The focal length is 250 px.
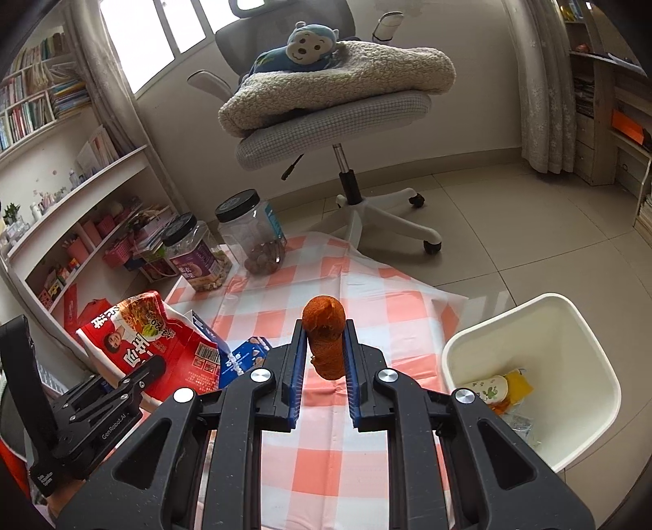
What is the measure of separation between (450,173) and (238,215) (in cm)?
113.7

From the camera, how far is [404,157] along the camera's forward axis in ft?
3.820

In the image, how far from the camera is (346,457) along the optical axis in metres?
0.213

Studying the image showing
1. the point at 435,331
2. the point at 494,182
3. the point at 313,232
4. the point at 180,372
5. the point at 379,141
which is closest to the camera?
the point at 180,372

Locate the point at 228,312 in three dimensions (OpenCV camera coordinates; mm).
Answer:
(-188, 90, 454)

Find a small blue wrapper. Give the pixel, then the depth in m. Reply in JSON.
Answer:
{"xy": [245, 359], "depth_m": 0.336}

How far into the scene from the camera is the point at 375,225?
814 mm

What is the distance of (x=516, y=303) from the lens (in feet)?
1.720

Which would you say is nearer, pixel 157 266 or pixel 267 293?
pixel 267 293

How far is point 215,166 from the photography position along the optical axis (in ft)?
3.998

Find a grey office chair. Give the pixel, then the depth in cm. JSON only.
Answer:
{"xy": [346, 122], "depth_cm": 43.2}

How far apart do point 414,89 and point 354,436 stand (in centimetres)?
63.2

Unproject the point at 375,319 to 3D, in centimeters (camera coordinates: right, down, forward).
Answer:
(6.8, 7.5, 34.2)

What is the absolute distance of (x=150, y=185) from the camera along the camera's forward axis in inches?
46.33

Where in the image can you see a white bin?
(579, 338)

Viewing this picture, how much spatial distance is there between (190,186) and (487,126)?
5.599 feet

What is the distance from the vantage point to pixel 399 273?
17.22 inches

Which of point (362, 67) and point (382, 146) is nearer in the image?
point (362, 67)

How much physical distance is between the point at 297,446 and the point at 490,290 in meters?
0.616

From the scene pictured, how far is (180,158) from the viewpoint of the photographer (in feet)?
3.840
